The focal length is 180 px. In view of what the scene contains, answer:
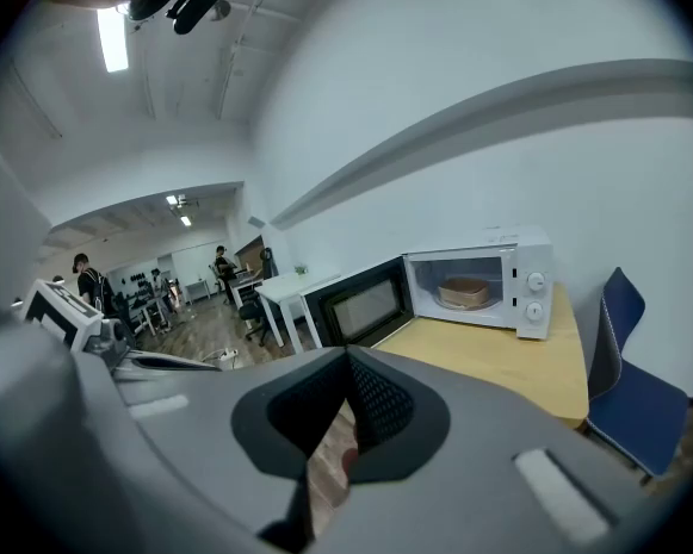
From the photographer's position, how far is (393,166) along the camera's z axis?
0.868 meters

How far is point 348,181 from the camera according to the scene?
45.06 inches

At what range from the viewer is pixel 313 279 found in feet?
5.505

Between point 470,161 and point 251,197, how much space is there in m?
2.401

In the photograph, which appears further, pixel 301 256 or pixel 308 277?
pixel 301 256

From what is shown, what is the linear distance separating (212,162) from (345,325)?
2614 mm

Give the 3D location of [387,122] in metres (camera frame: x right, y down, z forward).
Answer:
(0.186, -0.705, 0.643)

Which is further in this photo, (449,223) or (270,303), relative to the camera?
(270,303)

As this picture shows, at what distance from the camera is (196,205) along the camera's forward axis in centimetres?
403.5

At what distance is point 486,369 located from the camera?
334mm

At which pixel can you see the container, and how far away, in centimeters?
(464, 292), 51.3 centimeters

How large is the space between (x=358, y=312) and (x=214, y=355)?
2.526 m

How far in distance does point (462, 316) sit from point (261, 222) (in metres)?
2.419

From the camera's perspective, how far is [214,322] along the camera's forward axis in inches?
129.65

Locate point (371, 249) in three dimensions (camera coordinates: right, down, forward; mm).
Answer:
(172, -187, 1212)

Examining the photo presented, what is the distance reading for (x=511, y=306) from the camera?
1.224ft

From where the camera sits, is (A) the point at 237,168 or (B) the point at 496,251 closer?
(B) the point at 496,251

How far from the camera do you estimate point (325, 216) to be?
148.5cm
